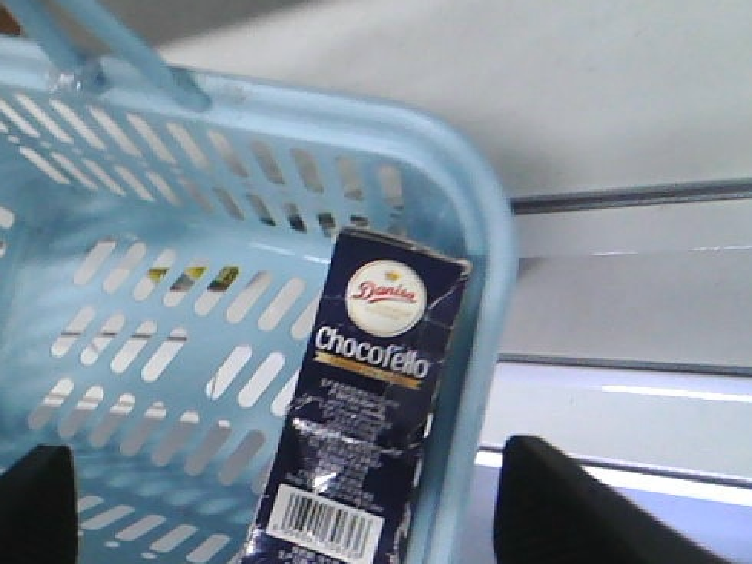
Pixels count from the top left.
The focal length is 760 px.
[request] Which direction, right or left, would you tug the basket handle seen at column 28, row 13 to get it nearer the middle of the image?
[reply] Right
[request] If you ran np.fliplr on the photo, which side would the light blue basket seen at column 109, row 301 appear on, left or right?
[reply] Right
